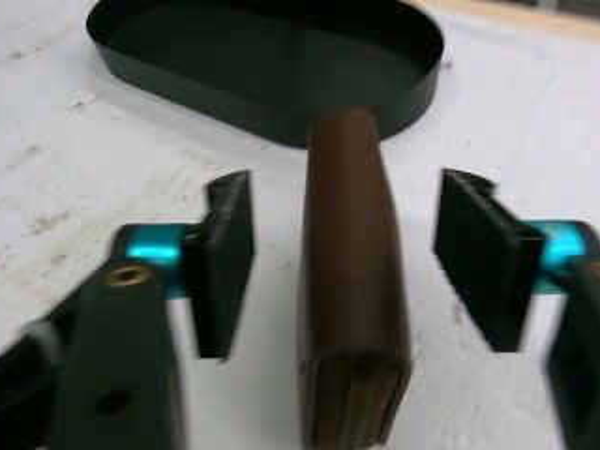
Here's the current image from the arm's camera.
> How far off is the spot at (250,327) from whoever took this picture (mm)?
The range from the camera to the spot at (250,327) is 189 millimetres.
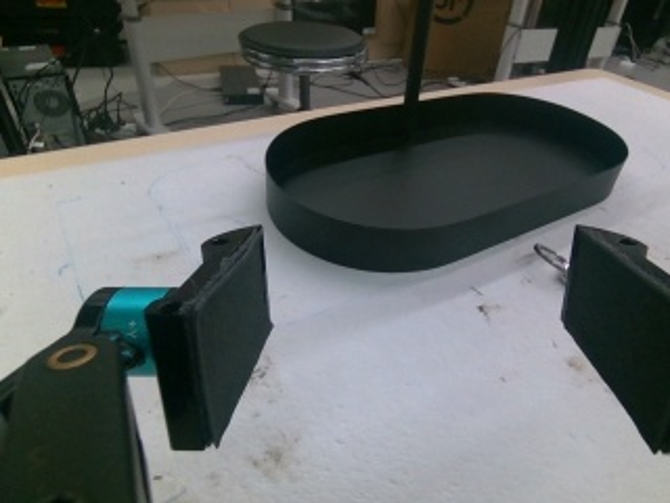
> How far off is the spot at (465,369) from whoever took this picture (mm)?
The range from the camera to the spot at (465,369) is 204 millimetres.
